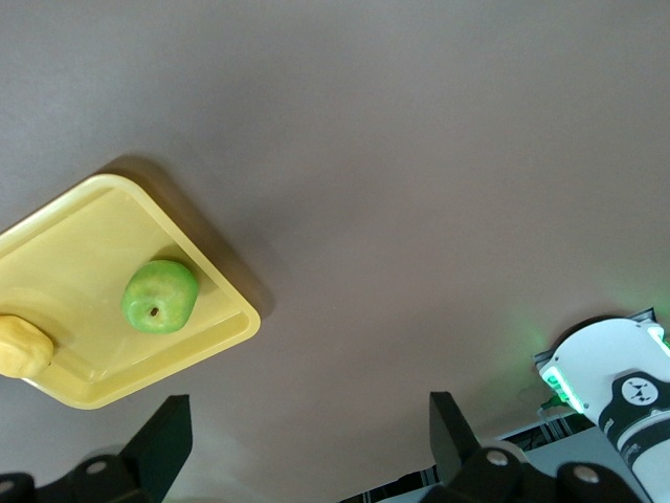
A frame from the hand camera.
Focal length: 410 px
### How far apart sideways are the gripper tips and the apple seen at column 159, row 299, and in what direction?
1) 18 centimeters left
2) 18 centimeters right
1

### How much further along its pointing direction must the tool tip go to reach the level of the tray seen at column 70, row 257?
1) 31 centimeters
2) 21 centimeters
1

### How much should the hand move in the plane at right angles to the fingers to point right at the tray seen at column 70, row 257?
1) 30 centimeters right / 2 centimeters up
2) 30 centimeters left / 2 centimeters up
2

